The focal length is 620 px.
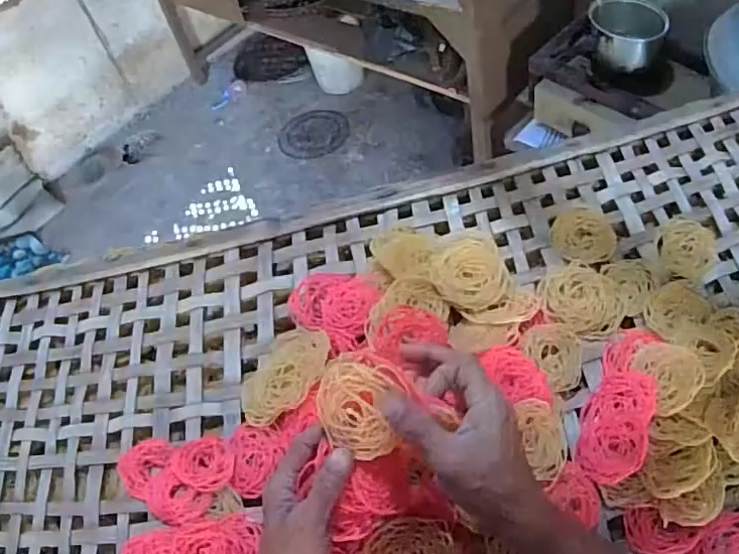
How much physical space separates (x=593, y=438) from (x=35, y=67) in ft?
7.041

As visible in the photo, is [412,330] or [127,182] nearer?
[412,330]

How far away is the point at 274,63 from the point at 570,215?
1870 mm

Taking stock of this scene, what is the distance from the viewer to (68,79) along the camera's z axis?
1.987 m

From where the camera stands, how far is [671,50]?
118.9cm

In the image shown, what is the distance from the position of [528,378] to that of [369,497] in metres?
0.172

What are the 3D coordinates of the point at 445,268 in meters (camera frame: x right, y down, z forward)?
(0.075, -0.008, 0.609)

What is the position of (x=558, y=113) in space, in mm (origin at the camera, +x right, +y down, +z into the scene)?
(425, -351, 1300)

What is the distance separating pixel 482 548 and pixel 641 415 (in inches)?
6.79

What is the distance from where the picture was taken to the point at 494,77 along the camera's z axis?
4.435 ft

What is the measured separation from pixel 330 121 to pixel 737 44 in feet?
4.722

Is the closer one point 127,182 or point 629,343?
point 629,343

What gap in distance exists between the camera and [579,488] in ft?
1.565

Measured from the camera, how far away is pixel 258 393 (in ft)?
1.873

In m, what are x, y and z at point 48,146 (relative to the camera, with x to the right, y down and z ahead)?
(-1.208, -0.458, 2.072)

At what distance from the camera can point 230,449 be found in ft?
1.818

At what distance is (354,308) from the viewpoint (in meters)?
0.616

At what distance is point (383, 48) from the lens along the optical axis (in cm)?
158.9

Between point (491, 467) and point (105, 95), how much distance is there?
220.3 centimetres

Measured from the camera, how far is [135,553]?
494 millimetres
